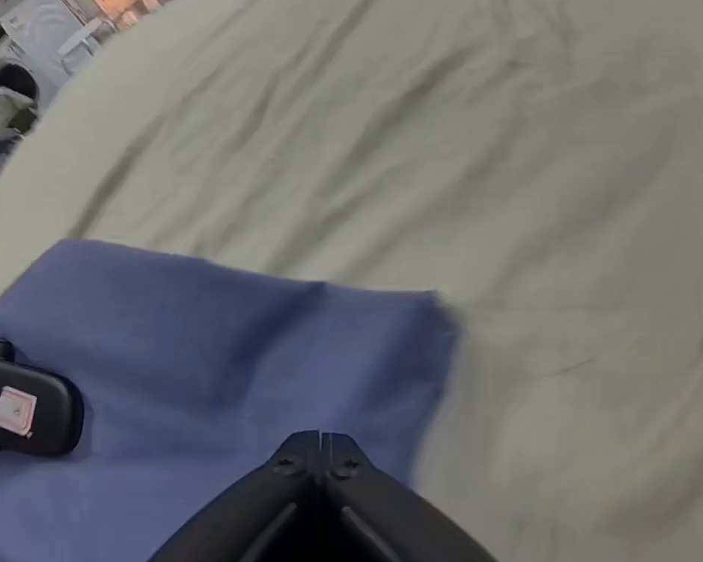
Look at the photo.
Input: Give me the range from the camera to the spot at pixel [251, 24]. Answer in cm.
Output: 48.9
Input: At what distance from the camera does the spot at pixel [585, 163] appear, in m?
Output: 0.196
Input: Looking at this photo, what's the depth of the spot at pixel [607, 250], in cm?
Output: 16.9
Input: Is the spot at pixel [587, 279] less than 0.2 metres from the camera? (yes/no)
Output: Yes
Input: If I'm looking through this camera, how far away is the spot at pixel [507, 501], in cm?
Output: 13.7
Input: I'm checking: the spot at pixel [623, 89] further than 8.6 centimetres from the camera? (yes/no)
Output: Yes
